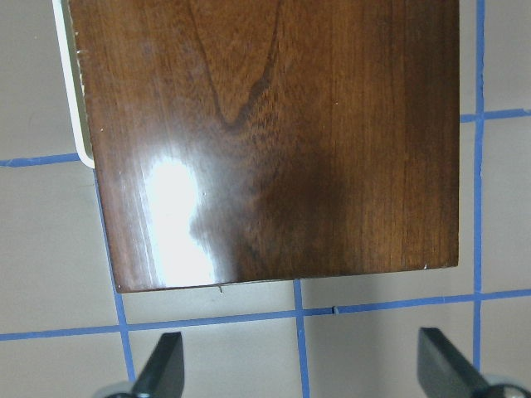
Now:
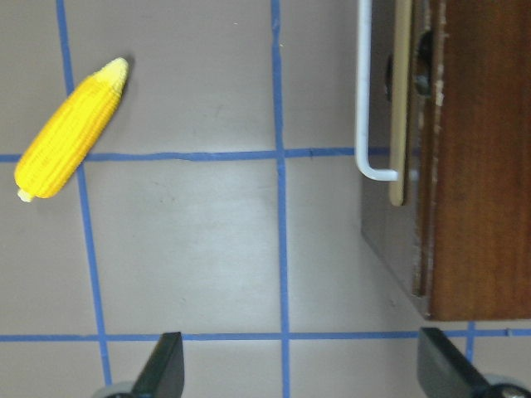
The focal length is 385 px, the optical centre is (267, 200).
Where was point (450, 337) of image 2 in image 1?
[280, 319]
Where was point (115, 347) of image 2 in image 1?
out of view
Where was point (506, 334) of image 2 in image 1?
[333, 312]
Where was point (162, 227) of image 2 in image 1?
out of view
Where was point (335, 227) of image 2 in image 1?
hidden
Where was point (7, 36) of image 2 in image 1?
out of view
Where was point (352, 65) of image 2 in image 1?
hidden
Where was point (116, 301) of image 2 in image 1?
out of view
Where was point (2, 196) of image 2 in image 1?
out of view
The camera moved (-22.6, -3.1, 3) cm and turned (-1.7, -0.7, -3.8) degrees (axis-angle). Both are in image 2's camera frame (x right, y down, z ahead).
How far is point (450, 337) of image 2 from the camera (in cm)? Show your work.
Match in image 1: (280, 319)
Lens distortion: small
Corrected for the turn = (280, 319) rotated by (1.7, 0.7, 3.8) degrees = (277, 307)
Disparity in x = 277 − 450 = -173 px
Pixels from centre = 277 − 267 = 10 px
Depth = (focal length × move right − pixels from centre × move ahead) ÷ disparity = (385 × (-22.6) − 10 × 3) ÷ (-173) = (-8701 − 30) ÷ (-173) = -8731 ÷ (-173) = 50.5 cm
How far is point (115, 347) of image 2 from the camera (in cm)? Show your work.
Match in image 1: out of view, so can't triangulate
Estimated depth ≈ 51.3 cm
